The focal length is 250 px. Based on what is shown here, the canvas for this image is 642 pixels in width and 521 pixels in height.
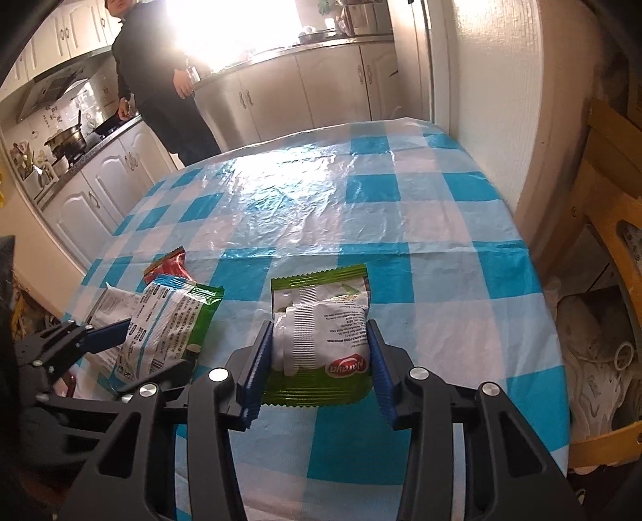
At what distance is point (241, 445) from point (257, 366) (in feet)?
0.25

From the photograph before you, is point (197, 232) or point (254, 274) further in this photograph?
point (197, 232)

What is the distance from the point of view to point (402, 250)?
18.3cm

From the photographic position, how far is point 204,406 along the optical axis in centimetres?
5.7

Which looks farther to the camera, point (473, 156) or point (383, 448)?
point (473, 156)

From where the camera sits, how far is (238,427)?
6.0cm

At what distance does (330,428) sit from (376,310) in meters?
0.08

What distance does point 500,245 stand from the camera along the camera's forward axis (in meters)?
0.17

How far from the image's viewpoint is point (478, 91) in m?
0.20

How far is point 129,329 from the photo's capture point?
0.14m

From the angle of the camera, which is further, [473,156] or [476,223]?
[473,156]

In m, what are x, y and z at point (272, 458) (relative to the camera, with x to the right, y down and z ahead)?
(-0.028, 0.106, 0.104)

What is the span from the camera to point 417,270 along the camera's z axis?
0.555ft

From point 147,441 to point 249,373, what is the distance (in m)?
0.04

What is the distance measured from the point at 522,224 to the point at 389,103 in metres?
1.57

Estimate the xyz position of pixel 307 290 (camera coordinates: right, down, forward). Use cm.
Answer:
(-0.9, 1.4, 13.8)

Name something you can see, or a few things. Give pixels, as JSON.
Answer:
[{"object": "yellow wooden chair", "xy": [614, 241]}]

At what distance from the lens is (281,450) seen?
107 millimetres
